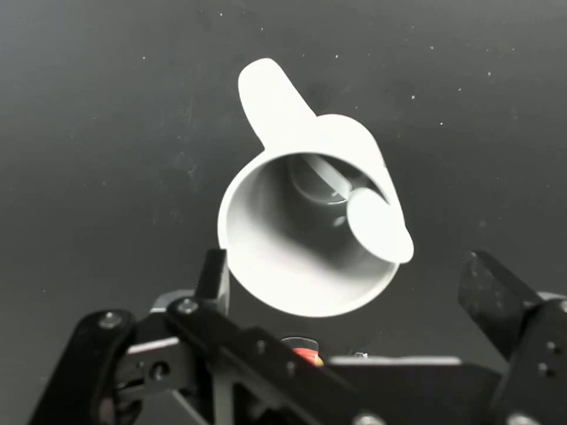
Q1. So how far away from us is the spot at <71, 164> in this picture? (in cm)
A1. 35.7

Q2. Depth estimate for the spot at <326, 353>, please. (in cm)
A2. 38.3

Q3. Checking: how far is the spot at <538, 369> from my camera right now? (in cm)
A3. 8.7

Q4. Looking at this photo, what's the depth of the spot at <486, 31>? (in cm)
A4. 27.0

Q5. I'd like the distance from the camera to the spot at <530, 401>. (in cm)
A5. 7.6

